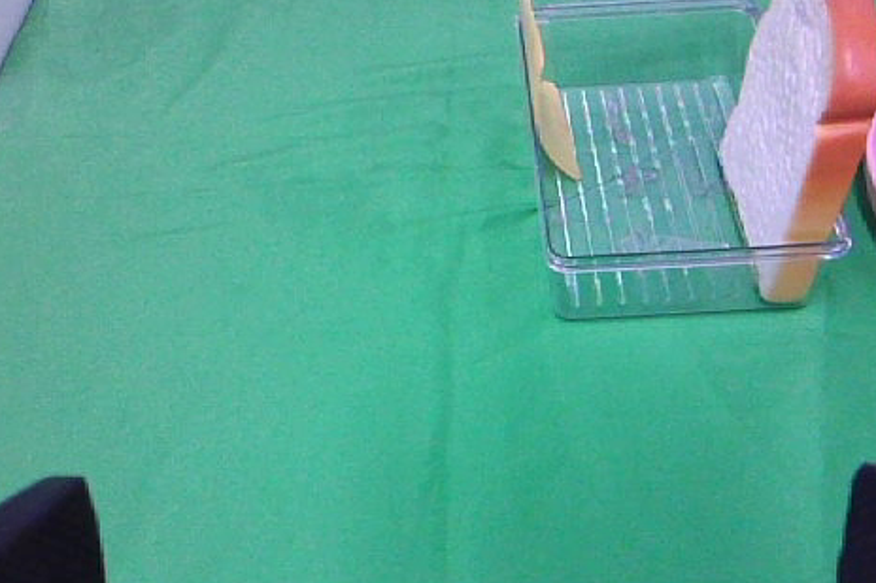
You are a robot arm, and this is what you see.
Gripper needs to face the bread at (810, 91). What's the shift across and up/down (m)? Answer in JSON. Positive means left and up.
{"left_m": -0.140, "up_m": 0.014}
Estimate the camera's range to the bread at (810, 91). Measure in m. Answer in JSON.
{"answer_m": 0.374}
